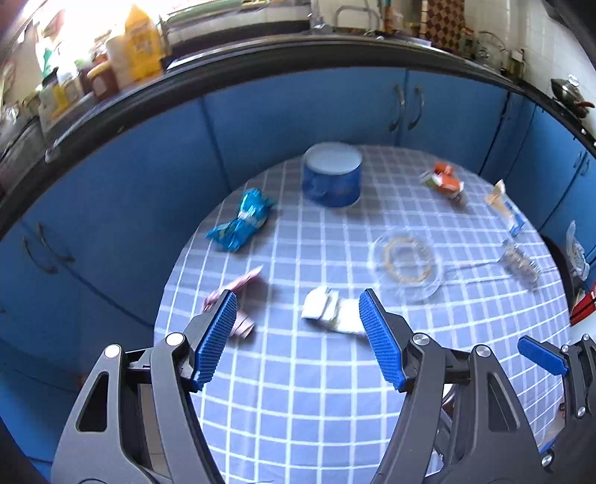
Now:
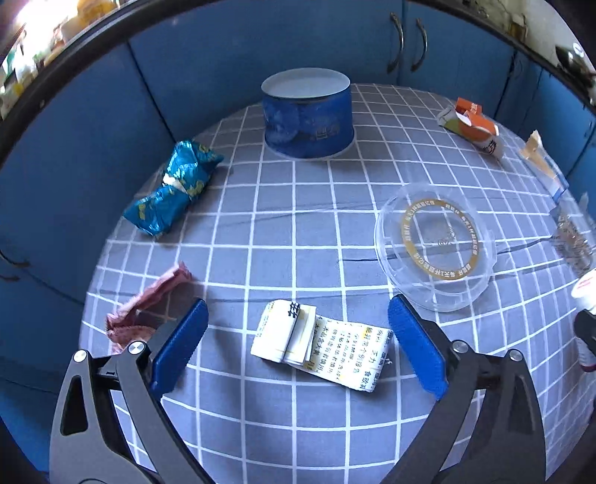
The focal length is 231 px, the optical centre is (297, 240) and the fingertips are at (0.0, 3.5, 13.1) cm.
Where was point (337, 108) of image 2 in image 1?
[352, 179]
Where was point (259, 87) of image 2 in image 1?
[297, 152]
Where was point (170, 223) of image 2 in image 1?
[242, 244]
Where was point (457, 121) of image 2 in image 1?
[432, 181]
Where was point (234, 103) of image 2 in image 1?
[275, 157]
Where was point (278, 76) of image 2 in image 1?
[312, 149]
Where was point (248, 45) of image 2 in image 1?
[287, 115]
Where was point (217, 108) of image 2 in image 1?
[263, 160]
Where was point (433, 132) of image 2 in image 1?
[415, 189]
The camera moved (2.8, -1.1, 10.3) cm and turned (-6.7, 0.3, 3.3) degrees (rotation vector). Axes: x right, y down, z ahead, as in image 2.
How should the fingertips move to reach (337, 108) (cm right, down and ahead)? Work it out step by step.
In image 1: (352, 179)
Lens distortion: too large to triangulate
Depth by eye: about 14.0 cm
Right of the camera: about 2.8 cm
Down from the camera: about -9.2 cm
From the fingertips = (right, down, depth) - fingertips = (2.8, -9.2, 14.0) - (0.0, 3.5, 13.1) = (2.8, -12.7, 0.9) cm
Would the fingertips close on that exact spot? no
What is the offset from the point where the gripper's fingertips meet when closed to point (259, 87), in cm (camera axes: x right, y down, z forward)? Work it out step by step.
In image 1: (297, 152)
Lens distortion: too large to triangulate
Depth by eye: about 22.5 cm
Right of the camera: about -4.5 cm
Down from the camera: about -18.0 cm
From the fingertips = (right, down, depth) - fingertips = (-4.5, -18.0, 22.5) - (0.0, 3.5, 13.1) = (-4.5, -21.5, 9.4) cm
Would the fingertips close on that exact spot? no
